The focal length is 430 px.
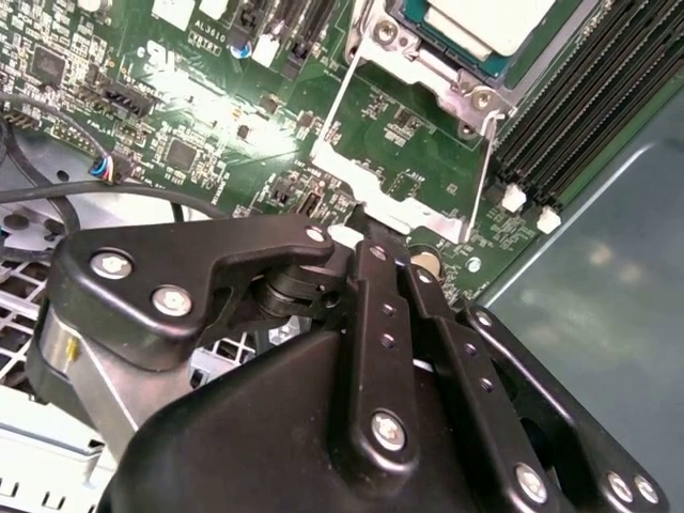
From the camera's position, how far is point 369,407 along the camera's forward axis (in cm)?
6.5

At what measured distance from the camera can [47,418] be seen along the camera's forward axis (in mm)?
159

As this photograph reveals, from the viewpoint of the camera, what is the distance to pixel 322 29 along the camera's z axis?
0.16m

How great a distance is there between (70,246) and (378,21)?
5.14 inches

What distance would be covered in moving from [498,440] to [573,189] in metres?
0.16

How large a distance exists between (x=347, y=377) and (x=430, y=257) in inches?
5.57

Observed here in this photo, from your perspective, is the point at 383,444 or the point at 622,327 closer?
the point at 383,444

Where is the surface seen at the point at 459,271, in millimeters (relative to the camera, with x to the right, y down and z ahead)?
(61, 9, 217)

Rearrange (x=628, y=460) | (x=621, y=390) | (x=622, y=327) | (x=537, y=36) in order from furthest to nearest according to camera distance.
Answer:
(x=621, y=390), (x=622, y=327), (x=537, y=36), (x=628, y=460)

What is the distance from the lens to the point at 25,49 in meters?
0.16

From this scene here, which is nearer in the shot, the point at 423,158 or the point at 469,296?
the point at 423,158

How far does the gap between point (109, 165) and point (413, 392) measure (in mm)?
155

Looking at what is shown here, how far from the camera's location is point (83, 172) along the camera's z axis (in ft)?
0.67

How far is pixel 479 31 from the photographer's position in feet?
0.50

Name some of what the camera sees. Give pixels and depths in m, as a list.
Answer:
- open cover (428, 219): 0.198 m
- cpu (486, 24): 0.150 m

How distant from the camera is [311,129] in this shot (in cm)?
17.9

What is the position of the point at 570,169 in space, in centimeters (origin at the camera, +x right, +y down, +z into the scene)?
(10.0, -3.7, 18.3)

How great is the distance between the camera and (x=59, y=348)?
73 mm
